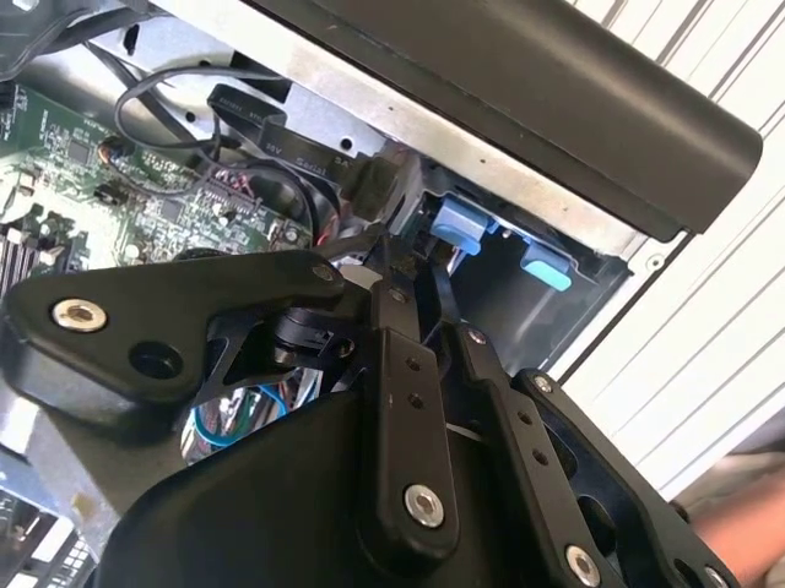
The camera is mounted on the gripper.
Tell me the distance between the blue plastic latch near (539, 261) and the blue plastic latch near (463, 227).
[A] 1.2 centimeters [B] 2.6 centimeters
[B]

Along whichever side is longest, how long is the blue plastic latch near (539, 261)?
1.7 centimeters

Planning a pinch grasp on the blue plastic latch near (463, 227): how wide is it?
1.5 centimeters

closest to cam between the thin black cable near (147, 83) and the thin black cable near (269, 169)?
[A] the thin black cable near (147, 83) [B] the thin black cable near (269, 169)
[A]

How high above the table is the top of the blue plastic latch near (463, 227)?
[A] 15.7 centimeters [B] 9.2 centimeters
[A]

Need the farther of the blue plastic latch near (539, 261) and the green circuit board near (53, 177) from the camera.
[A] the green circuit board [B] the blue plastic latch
[A]

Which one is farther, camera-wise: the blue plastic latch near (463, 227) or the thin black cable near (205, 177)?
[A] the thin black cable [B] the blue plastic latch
[A]

